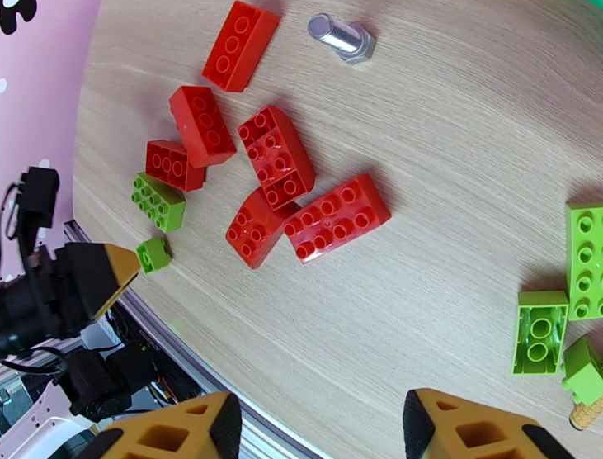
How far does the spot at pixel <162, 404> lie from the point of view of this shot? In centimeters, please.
about 46.7 centimeters
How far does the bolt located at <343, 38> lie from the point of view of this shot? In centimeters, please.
about 16.2 centimeters
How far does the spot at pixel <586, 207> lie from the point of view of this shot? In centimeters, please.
about 12.9 centimeters
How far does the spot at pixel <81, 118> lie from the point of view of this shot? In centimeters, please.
about 41.1 centimeters
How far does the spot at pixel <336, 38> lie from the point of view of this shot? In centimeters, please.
about 15.9 centimeters
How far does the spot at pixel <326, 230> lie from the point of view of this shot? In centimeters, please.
about 21.5 centimeters
